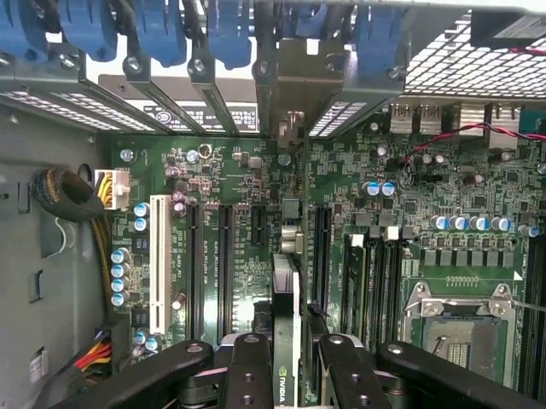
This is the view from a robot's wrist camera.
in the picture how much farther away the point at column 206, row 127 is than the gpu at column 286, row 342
65 mm
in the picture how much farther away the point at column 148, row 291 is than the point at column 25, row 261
68 mm
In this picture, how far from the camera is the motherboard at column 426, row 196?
218 mm
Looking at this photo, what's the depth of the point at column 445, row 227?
213 mm
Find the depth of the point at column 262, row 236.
210 mm
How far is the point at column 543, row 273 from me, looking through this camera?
220 mm
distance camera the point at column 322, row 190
217 mm
